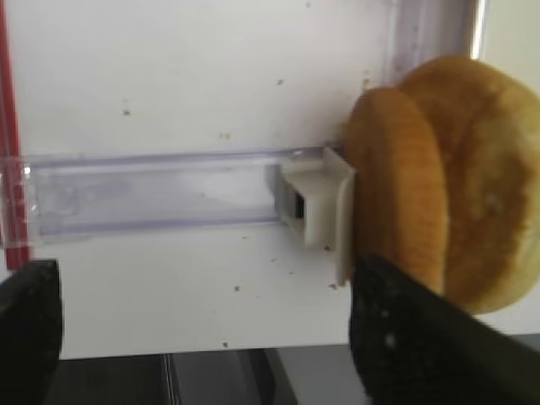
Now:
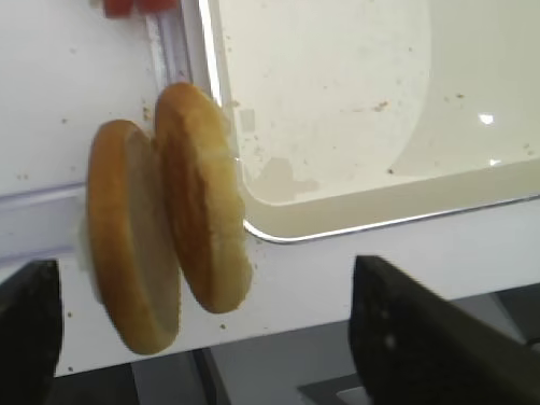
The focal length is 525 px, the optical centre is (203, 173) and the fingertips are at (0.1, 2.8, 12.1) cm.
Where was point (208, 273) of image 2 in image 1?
[490, 269]
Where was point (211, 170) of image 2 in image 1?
out of view
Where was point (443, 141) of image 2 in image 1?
out of view
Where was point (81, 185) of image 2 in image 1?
[292, 152]
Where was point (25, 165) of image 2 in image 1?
[229, 124]
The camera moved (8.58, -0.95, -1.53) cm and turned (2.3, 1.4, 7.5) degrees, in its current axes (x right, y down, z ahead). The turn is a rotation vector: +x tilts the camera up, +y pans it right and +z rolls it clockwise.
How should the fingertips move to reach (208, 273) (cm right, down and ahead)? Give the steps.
Same point in image 1: (490, 269)
Lens distortion: small
Corrected for the turn = (490, 269) rotated by (-2.3, -1.4, -7.5) degrees = (487, 252)
Parallax in x = 487 - 208 = 279 px
Pixels from centre = 487 - 203 = 284 px
Depth = (focal length × move right - pixels from centre × move ahead) / parallax = (525 × 8.58 - 284 × (-1.53)) / 279 = (4504.5 - (-434.52)) / 279 = 4939.02 / 279 = 17.7 cm
Right of the camera = (x - centre x) × depth / focal length = (208 - 203) × 17.7 / 525 = 0.2 cm
Down from the camera = (y - centre y) × depth / focal length = (273 - 173) × 17.7 / 525 = 3.4 cm
Offset = (right, down, depth) - fingertips = (0.2, 3.4, 17.7) - (0.1, 2.8, 12.1) = (0.1, 0.6, 5.6) cm
Is that point where the fingertips would close? no
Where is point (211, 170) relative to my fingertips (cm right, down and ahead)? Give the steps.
Same point in image 1: out of view, so can't triangulate
Estimated depth ≈ 16.4 cm
Right of the camera = (x - centre x) × depth / focal length = (211 - 203) × 16.4 / 525 = 0.2 cm
Down from the camera = (y - centre y) × depth / focal length = (170 - 173) × 16.4 / 525 = -0.1 cm
Offset = (right, down, depth) - fingertips = (0.2, -0.1, 16.4) - (0.1, 2.8, 12.1) = (0.1, -2.9, 4.3) cm
Is that point where the fingertips would close? no
